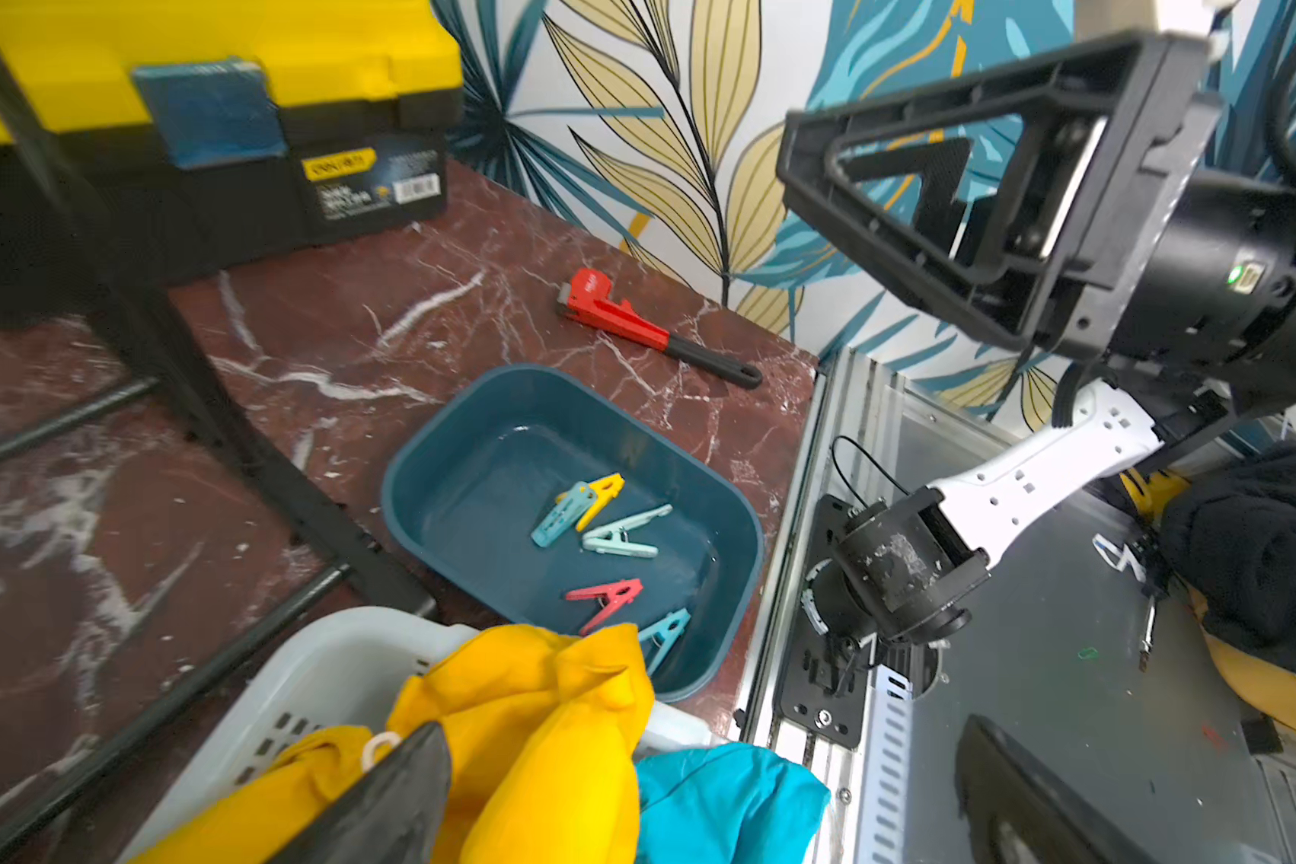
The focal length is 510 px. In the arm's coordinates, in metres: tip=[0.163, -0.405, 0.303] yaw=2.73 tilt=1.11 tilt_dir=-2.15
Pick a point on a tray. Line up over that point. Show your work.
Tray: pixel (488, 469)
Where the gripper would land: (591, 788)
Offset right in the image: about -0.085 m
Offset up in the image: about 0.209 m
Image right, in the arm's axes = (cos(yaw), sin(yaw)) = (cos(2.73), sin(2.73)) = (-0.916, 0.400)
Image up, in the arm's axes = (-sin(yaw), cos(yaw)) = (-0.400, -0.916)
Move = offset right * image right + offset up * image up = -0.085 * (-0.916, 0.400) + 0.209 * (-0.400, -0.916) = (-0.006, -0.225) m
New position = tip + move = (0.163, -0.405) + (-0.006, -0.225) = (0.157, -0.630) m
Distance to move = sqrt((-0.006)^2 + (-0.225)^2) = 0.225 m
Lined up to begin with (within 0.02 m)? 0.225 >= 0.02, so no
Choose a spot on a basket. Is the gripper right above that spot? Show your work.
Basket: pixel (322, 667)
Where the gripper would land: (591, 788)
Offset right in the image: about -0.121 m
Offset up in the image: about 0.047 m
Image right, in the arm's axes = (cos(yaw), sin(yaw)) = (cos(2.73), sin(2.73)) = (-0.916, 0.400)
Image up, in the arm's axes = (-sin(yaw), cos(yaw)) = (-0.400, -0.916)
Move = offset right * image right + offset up * image up = -0.121 * (-0.916, 0.400) + 0.047 * (-0.400, -0.916) = (0.092, -0.091) m
New position = tip + move = (0.163, -0.405) + (0.092, -0.091) = (0.255, -0.496) m
Distance to move = sqrt(0.092^2 + (-0.091)^2) = 0.129 m
Lined up (within 0.02 m)? 0.129 >= 0.02, so no
